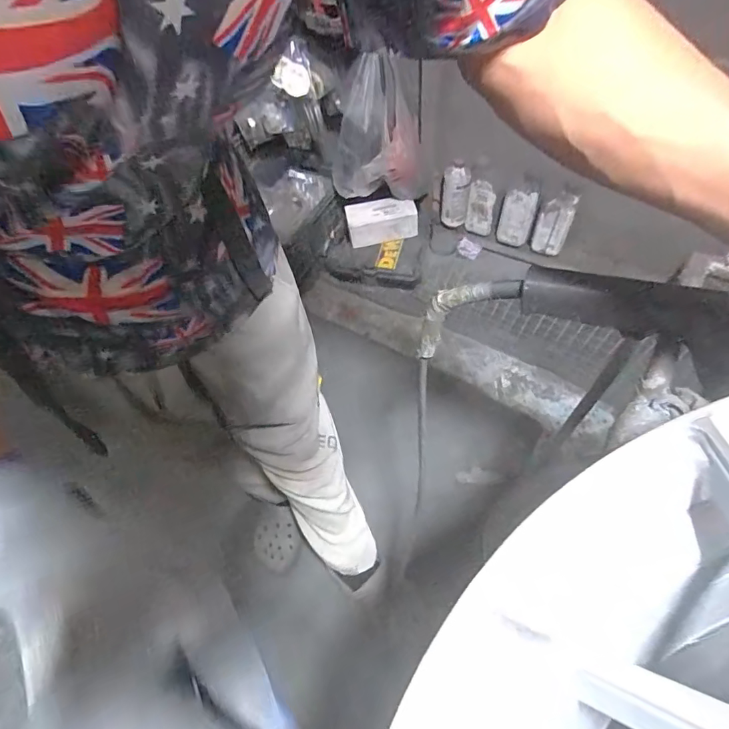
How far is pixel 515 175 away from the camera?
121.3cm

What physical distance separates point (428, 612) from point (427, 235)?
1.07 m

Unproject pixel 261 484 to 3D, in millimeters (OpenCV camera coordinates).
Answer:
(-211, 250, 920)

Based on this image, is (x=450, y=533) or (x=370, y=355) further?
(x=370, y=355)

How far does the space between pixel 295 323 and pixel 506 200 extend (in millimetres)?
936

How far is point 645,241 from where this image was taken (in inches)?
48.62

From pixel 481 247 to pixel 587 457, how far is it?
685 mm

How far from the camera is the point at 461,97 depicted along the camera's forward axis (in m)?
1.08

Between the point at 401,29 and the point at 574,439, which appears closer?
the point at 401,29

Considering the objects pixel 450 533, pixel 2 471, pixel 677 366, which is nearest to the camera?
pixel 2 471

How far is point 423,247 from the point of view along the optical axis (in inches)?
55.77

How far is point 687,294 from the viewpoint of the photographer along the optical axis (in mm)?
386

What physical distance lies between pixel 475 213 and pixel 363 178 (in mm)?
348

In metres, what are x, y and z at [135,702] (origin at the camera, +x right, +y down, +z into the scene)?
(-0.083, 0.124, 0.160)

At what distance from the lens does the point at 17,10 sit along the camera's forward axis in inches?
6.50

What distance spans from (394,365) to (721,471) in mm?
987

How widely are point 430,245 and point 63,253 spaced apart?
3.926 feet

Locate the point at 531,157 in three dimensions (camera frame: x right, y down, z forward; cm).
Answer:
(43.8, -53.9, 117.8)

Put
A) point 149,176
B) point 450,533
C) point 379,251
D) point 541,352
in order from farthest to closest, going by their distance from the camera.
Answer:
point 379,251
point 541,352
point 450,533
point 149,176

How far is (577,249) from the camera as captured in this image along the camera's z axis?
4.803 ft

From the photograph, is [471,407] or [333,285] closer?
[471,407]

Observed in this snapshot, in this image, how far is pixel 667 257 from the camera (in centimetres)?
116.3

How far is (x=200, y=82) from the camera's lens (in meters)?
0.23
